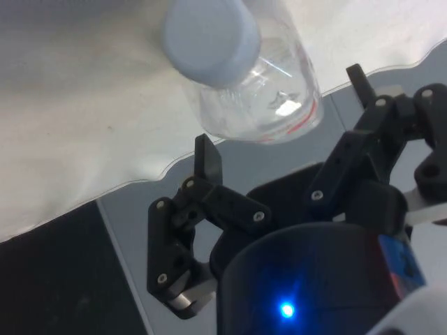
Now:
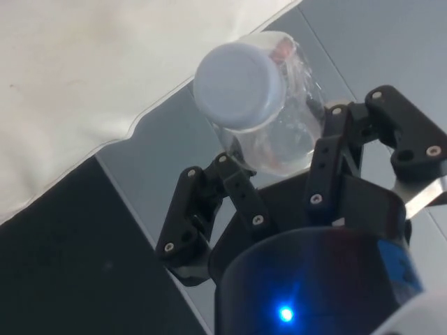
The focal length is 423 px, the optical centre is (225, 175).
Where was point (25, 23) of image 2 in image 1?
[169, 76]
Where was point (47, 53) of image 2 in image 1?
[160, 103]
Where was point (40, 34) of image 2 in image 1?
[171, 86]
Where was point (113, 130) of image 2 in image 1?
[148, 171]
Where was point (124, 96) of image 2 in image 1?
[180, 144]
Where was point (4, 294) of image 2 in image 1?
out of view
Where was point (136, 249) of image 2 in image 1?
[114, 287]
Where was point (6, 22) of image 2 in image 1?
[156, 73]
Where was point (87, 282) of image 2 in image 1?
[61, 317]
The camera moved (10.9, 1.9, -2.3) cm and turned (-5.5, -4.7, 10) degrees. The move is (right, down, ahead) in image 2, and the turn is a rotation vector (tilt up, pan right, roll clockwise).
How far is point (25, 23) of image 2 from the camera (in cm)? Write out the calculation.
In image 1: (169, 76)
Lens distortion: small
Without the rotation = (169, 76) rotated by (5.5, 4.7, -10) degrees = (183, 42)
Shift in x = 183 − 25 = 158 px
Pixels from centre = 183 − 225 = -42 px
Depth = (focal length × move right − pixels from centre × move ahead) ÷ shift = (423 × 10.9 − (-42) × (-2.3)) ÷ 158 = (4610.7 − 96.6) ÷ 158 = 4514.1 ÷ 158 = 28.6 cm
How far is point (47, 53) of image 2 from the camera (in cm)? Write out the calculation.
In image 1: (160, 103)
Lens distortion: small
Without the rotation = (160, 103) rotated by (5.5, 4.7, -10) degrees = (179, 71)
Shift in x = 179 − 47 = 132 px
Pixels from centre = 179 − 225 = -46 px
Depth = (focal length × move right − pixels from centre × move ahead) ÷ shift = (423 × 10.9 − (-46) × (-2.3)) ÷ 132 = (4610.7 − 105.8) ÷ 132 = 4504.9 ÷ 132 = 34.1 cm
